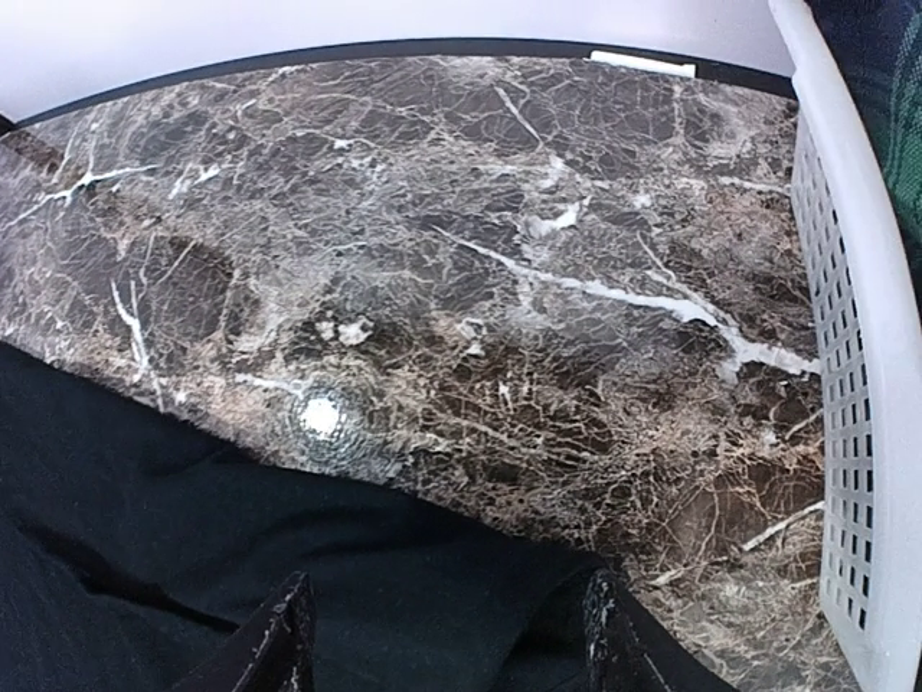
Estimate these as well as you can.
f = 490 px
**Give the straight-line distance between the white basket at (869,335) and the tool tip.**
about 0.106 m

**left or right of the gripper, the black cloth at (149,539)?**
left

**Would the gripper still be short of the black cloth at (149,539) after advancing 0.2 m in the direction it points? Answer yes or no.**
no

